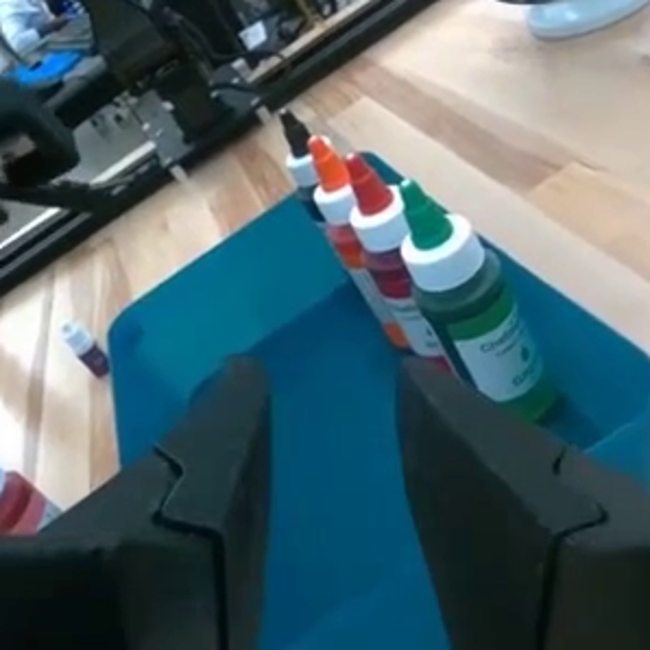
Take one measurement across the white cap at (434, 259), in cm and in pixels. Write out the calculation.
Real size ≈ 2.6 cm
Opposite edges: (411, 272), (477, 237)
Size in the image = √((477 − 411)² + (272 − 237)²) = 75 px
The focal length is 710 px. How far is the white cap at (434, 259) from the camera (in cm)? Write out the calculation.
Distance = focal length × real size / size in the image = 710 × 2.6 / 75 = 24.6 cm
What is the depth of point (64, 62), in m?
1.267
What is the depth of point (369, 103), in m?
0.634
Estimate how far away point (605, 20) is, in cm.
50.9
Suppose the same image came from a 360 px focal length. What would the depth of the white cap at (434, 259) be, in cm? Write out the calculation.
Distance = focal length × real size / size in the image = 360 × 2.6 / 75 = 12.5 cm
